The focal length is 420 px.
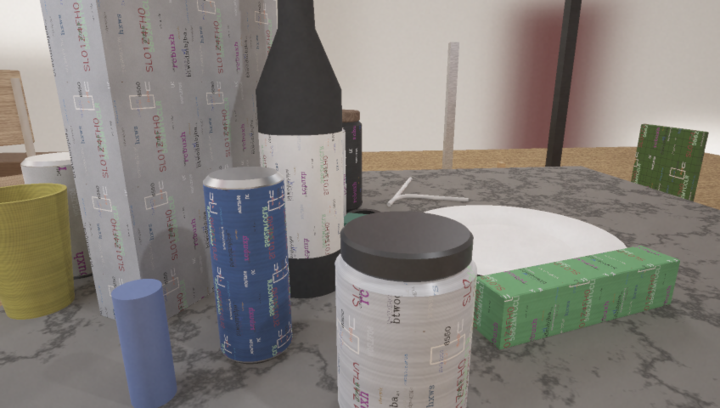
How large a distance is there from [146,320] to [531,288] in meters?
0.26

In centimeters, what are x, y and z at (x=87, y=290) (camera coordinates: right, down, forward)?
(-26.3, 8.3, 41.0)

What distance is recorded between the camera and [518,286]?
0.32m

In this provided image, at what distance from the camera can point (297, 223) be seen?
373mm

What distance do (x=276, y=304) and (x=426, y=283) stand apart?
13.1cm

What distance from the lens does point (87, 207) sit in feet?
1.09

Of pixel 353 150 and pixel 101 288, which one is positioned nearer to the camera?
pixel 101 288

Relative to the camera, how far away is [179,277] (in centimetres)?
36.5

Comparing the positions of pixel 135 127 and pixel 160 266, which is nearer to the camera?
pixel 135 127

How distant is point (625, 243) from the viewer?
0.52 metres

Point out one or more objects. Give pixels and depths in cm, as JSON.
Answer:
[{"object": "can", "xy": [250, 262], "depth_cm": 27.7}, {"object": "box", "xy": [571, 294], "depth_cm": 32.9}, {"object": "jar", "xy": [404, 311], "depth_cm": 20.5}, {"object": "cylinder", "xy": [145, 342], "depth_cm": 24.9}]

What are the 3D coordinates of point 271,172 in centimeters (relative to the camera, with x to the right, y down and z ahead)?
(-6.0, -2.1, 28.6)

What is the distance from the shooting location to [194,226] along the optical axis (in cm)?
37.4

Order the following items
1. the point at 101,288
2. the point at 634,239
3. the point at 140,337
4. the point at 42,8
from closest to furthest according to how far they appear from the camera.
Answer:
the point at 140,337
the point at 42,8
the point at 101,288
the point at 634,239

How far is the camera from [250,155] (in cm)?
43.3

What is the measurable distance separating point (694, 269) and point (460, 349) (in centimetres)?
38.0

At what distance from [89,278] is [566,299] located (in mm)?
451

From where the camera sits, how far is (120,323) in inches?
9.63
